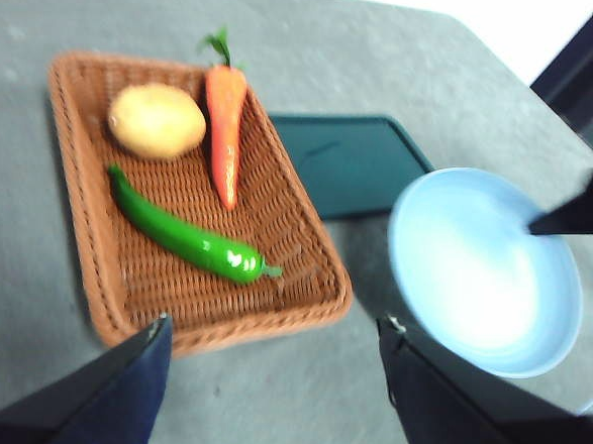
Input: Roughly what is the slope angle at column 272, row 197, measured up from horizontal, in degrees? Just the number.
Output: 65
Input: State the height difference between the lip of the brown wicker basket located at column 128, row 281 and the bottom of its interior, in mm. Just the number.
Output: 51
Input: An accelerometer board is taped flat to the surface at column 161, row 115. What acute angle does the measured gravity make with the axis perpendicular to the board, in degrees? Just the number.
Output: 30
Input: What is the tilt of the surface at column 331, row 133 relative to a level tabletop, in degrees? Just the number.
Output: 0
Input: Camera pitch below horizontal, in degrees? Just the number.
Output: 43
